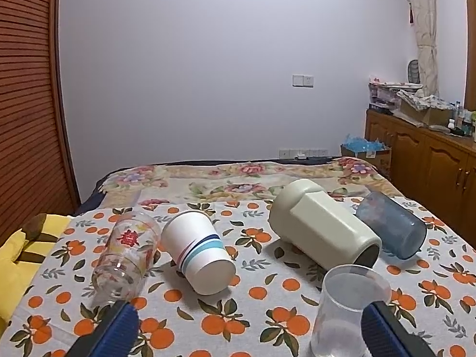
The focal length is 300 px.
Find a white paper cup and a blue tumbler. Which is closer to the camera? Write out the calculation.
White paper cup: at (193, 242), depth ≈ 31.9 cm
Blue tumbler: at (399, 229), depth ≈ 37.1 cm
Depths: 31.9 < 37.1
Closer: white paper cup
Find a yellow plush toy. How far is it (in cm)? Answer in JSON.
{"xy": [0, 281], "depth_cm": 39.9}
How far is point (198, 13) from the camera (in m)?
1.730
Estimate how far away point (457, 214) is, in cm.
141.0
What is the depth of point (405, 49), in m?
2.056
